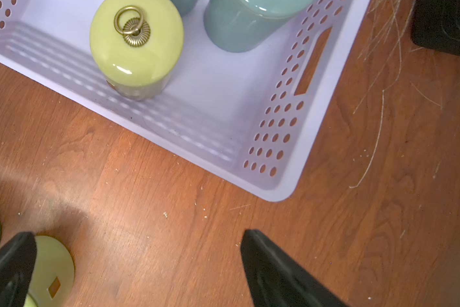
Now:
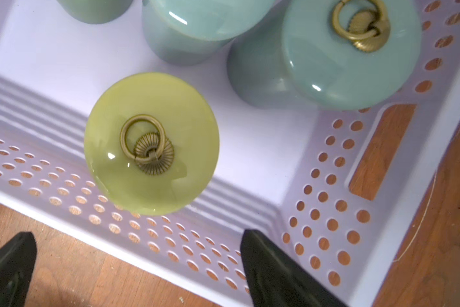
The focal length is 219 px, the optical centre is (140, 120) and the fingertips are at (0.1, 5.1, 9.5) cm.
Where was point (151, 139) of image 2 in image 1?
[135, 21]
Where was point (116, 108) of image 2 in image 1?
[113, 4]
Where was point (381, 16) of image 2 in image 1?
out of view
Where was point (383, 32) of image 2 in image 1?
out of view
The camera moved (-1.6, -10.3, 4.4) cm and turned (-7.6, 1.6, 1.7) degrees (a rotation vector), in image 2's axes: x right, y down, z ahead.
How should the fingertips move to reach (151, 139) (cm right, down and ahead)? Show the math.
Same point in image 1: (135, 21)
Lens distortion: small
With the camera's turn undone = (135, 21) rotated by (7.6, -1.6, -1.7) degrees = (125, -16)
Shift in y = -16 - 139 = -155 px
Pixels from centre = -16 - 120 = -136 px
Depth = (focal length * move down - pixels from centre * move ahead) / shift = (219 * (-10.3) - (-136) * 4.4) / (-155) = (-2255.7 - (-598.4)) / (-155) = -1657.3 / (-155) = 10.7 cm
Right of the camera = (x - centre x) * depth / focal length = (151 - 140) * 10.7 / 219 = 0.5 cm
Down from the camera = (y - centre y) * depth / focal length = (139 - 120) * 10.7 / 219 = 0.9 cm
Offset = (right, down, depth) - fingertips = (0.5, 0.9, 10.7) - (0.1, 5.1, 9.5) = (0.4, -4.2, 1.2) cm
If I closed now, would that point be between the fingertips? no
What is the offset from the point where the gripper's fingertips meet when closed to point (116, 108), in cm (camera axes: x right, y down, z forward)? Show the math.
Same point in image 1: (113, 4)
Lens distortion: small, but non-square pixels can throw off triangulation
Depth by eye: about 12.0 cm
Right of the camera = (x - centre x) * depth / focal length = (116 - 140) * 12.0 / 219 = -1.3 cm
Down from the camera = (y - centre y) * depth / focal length = (108 - 120) * 12.0 / 219 = -0.7 cm
Offset = (right, down, depth) - fingertips = (-1.3, -0.7, 12.0) - (0.1, 5.1, 9.5) = (-1.4, -5.8, 2.5) cm
If I closed now, would that point be between the fingertips? no
